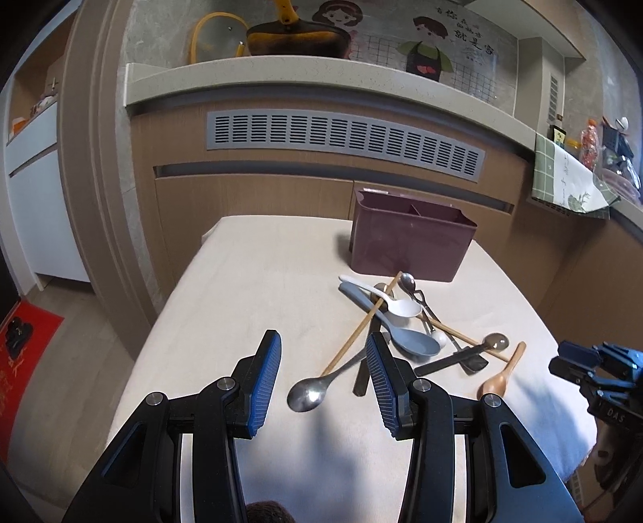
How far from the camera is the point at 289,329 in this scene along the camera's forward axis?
26.8 centimetres

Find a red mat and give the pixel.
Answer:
(24, 354)

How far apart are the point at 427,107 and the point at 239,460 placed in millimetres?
596

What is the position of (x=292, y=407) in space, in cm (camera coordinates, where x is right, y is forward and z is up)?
(-2.7, 19.3, -11.8)

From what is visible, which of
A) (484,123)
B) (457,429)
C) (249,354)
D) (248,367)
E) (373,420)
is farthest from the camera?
(484,123)

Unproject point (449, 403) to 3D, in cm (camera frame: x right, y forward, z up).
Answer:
(4.1, 6.4, -4.3)

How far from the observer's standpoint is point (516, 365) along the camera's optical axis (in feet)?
0.769

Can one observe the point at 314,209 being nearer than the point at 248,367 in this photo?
No

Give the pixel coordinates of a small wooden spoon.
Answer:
(500,376)

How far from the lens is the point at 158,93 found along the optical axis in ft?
1.015

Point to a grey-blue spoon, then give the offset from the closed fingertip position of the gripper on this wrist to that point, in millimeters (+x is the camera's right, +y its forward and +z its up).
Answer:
(409, 340), offset (97, 126, -41)

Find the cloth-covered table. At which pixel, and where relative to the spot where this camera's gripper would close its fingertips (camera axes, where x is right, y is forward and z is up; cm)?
(249, 290), offset (-9.5, 18.4, 1.1)

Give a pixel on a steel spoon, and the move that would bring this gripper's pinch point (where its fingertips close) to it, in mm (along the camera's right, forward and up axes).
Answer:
(309,392), offset (-12, 75, -75)

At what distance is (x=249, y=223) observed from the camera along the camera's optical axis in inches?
18.56

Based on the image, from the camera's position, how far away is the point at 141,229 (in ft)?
1.602

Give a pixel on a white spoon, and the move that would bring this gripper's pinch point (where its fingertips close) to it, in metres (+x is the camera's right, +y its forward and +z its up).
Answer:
(397, 305), offset (0.092, 0.162, -0.006)

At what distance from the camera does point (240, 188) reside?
18.47 inches

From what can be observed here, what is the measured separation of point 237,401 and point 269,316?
0.700 feet

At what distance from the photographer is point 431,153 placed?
0.434 metres

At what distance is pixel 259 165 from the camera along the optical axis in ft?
1.487

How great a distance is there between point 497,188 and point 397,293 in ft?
1.381

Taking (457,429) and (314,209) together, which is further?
(314,209)

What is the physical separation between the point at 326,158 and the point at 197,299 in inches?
13.54
